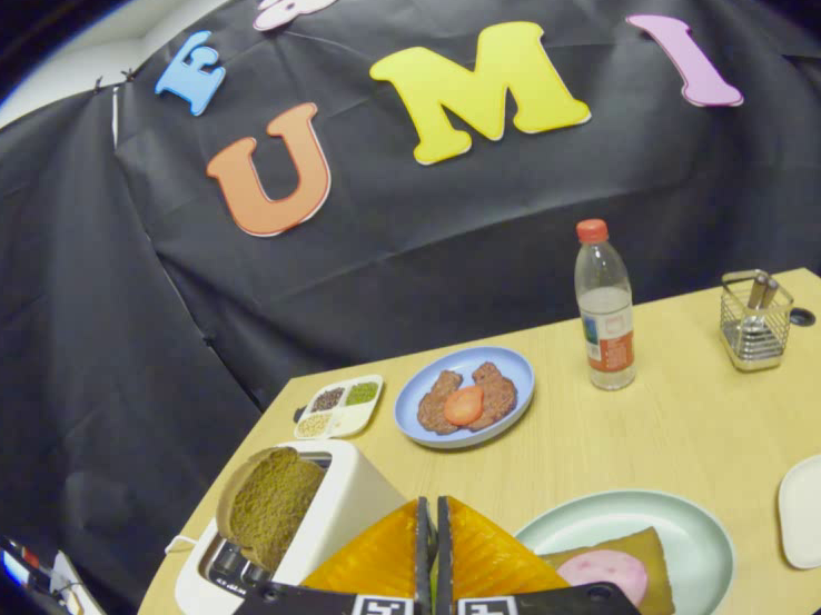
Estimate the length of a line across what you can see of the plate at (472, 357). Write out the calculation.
Physical span ≈ 20.7 cm
Opposite edges: (397, 421), (533, 376)
Span in the image = √((533 − 397)² + (421 − 376)²) = 143 px
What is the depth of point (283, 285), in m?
0.79
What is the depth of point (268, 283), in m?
0.78
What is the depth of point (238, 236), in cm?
73.7
